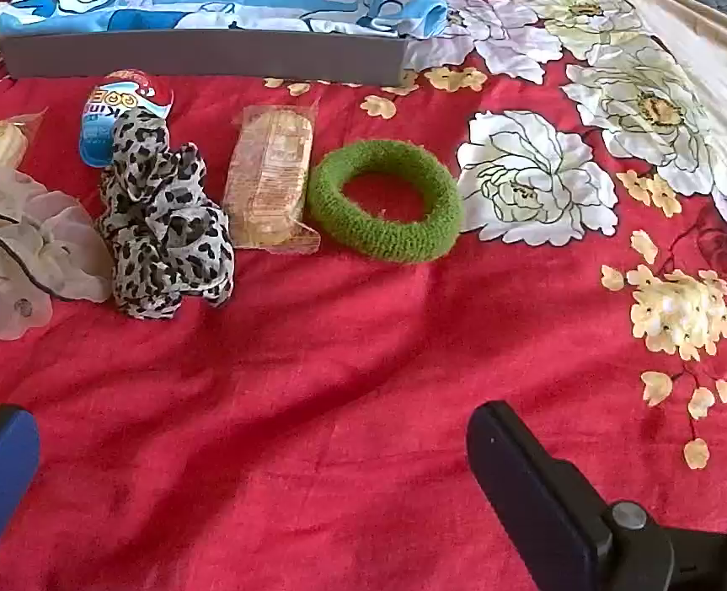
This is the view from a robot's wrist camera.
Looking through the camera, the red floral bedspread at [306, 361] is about 20.7 cm away.
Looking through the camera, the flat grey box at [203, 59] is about 30.6 cm away.
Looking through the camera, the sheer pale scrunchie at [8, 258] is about 17.8 cm away.
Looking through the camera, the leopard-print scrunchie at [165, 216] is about 19.6 cm away.
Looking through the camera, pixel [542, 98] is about 32.4 cm away.
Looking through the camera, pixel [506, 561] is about 18.6 cm away.
